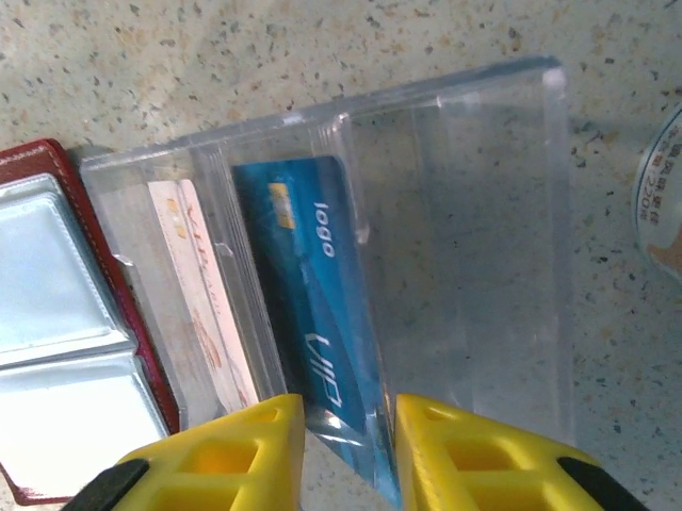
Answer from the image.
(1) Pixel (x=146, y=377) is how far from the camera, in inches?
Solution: About 6.6 in.
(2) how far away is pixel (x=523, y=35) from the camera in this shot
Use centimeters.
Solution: About 11.2 cm.
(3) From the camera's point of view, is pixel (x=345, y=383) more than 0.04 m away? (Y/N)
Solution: Y.
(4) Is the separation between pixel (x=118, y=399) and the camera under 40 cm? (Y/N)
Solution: Y.
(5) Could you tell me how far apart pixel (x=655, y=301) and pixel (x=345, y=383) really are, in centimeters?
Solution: About 10.3 cm.
